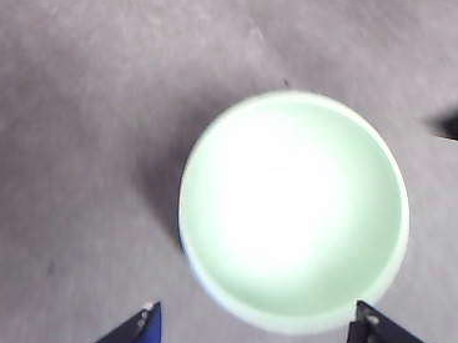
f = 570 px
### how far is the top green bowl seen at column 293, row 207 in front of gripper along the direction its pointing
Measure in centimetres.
27.5 cm

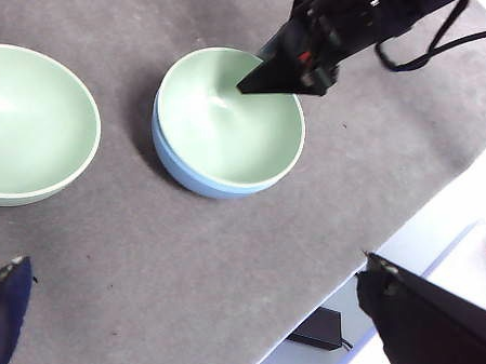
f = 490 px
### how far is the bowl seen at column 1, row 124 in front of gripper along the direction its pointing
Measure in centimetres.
28.3 cm

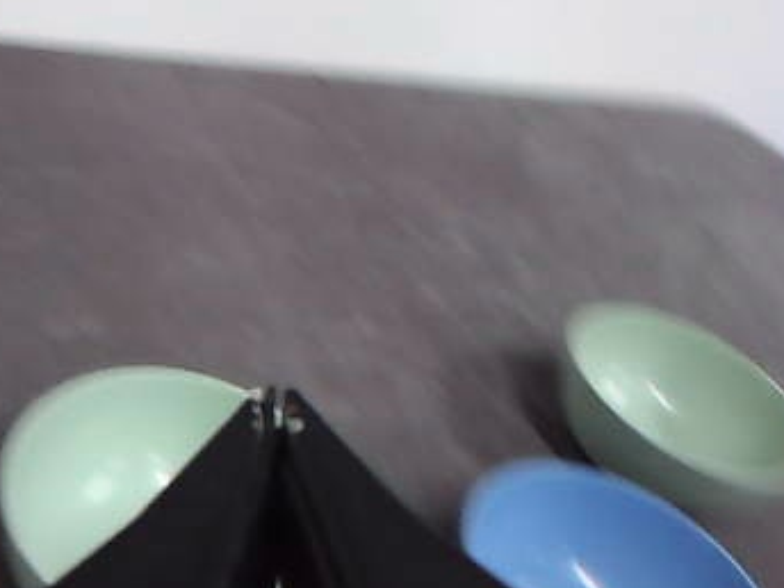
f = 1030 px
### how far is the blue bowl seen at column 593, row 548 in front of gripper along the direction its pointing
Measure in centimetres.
28.2 cm

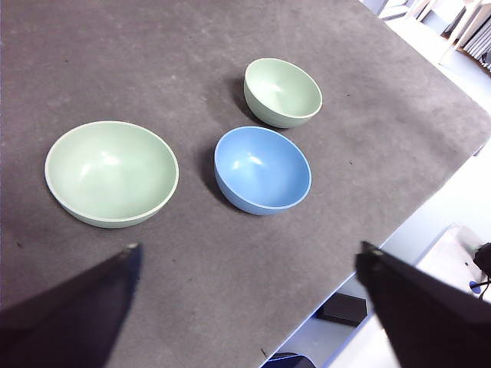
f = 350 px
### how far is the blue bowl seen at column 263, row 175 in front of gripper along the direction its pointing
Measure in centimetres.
37.4 cm

